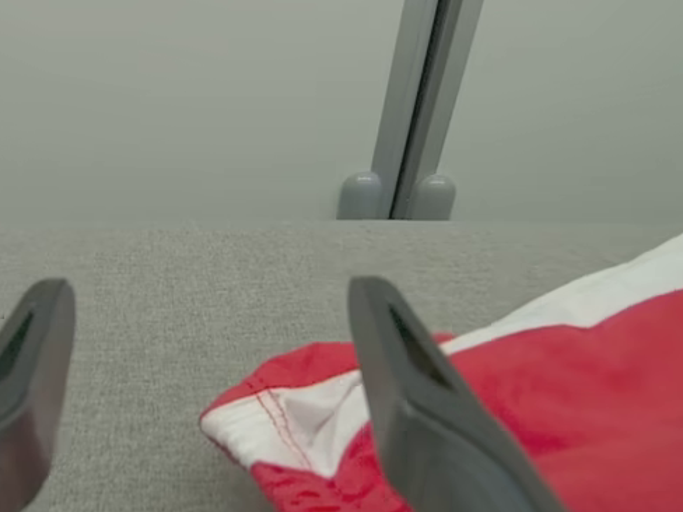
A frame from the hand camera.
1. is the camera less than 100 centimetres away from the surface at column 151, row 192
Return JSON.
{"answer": true}
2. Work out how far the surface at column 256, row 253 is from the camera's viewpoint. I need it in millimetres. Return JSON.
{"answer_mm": 306}
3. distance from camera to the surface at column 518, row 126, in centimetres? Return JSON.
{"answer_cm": 68.4}
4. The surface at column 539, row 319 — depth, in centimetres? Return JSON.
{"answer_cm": 25.7}
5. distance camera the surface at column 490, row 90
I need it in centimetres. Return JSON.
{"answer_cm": 65.8}
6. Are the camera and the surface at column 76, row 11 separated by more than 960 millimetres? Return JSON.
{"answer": false}
